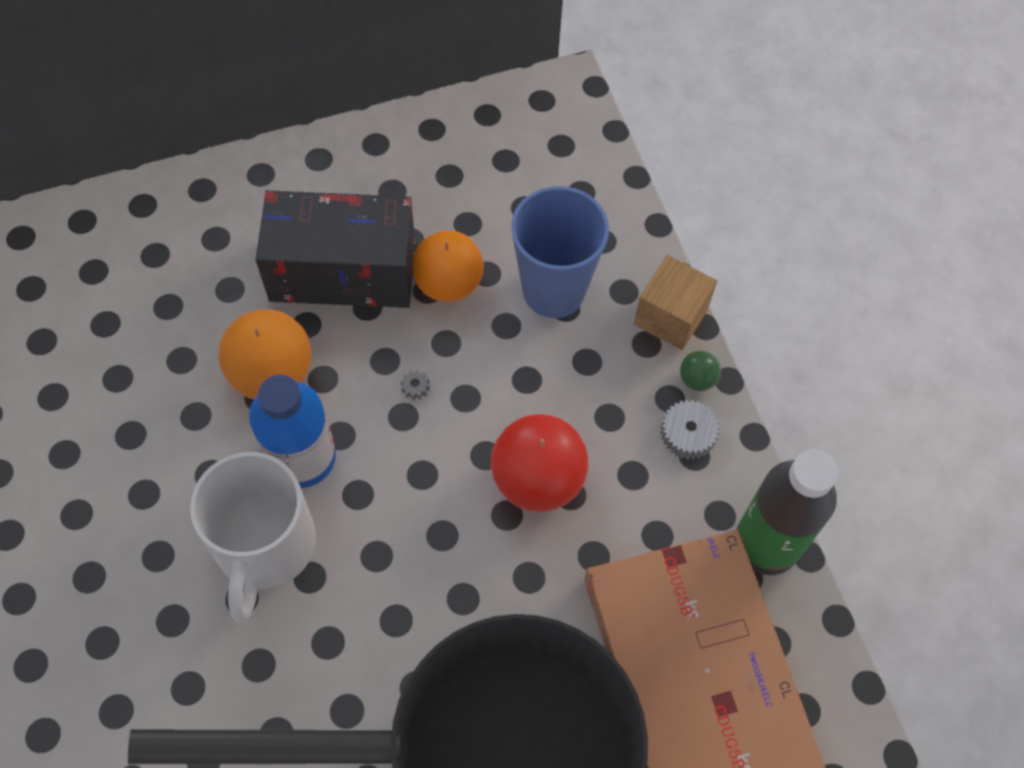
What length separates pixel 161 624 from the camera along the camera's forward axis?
942 mm

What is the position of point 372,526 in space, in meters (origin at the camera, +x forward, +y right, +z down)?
(0.978, -0.110, 0.112)

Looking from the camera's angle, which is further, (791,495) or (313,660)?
(313,660)

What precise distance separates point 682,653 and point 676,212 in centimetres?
128.9

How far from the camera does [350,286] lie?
1.03 metres

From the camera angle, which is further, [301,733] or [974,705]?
[974,705]

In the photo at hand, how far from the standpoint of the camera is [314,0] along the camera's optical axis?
1.16 m

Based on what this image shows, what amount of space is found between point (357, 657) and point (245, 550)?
0.401 feet

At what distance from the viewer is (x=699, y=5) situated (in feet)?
7.50

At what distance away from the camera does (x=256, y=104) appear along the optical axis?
125.5 cm

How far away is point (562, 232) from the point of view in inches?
40.99

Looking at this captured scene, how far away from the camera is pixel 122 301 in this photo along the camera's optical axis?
106.0 centimetres

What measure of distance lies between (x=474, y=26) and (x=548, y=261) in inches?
12.76

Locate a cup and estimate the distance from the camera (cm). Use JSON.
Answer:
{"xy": [558, 241], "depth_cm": 105.2}

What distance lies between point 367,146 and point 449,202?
0.10m

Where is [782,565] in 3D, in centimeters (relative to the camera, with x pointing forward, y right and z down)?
(94.4, 20.6, 13.8)

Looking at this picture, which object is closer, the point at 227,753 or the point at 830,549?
the point at 227,753

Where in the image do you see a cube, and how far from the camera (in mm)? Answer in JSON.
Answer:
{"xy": [674, 302], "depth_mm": 1015}

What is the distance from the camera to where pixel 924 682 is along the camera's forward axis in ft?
5.79
